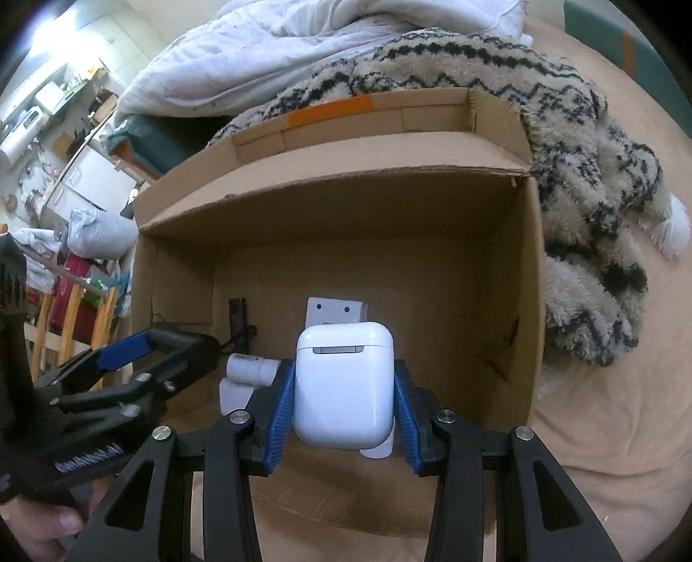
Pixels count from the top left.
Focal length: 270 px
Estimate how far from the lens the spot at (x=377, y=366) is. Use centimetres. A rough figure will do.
I'd estimate 10 cm.
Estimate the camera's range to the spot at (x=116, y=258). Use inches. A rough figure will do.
Close to 56 in.
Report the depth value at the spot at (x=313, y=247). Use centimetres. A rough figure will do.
That's 23 cm.
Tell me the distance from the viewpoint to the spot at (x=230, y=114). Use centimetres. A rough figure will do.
It's 39 cm away.
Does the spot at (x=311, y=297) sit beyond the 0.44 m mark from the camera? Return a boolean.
false
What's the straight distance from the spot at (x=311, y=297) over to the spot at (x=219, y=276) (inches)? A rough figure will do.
It's about 5 in.
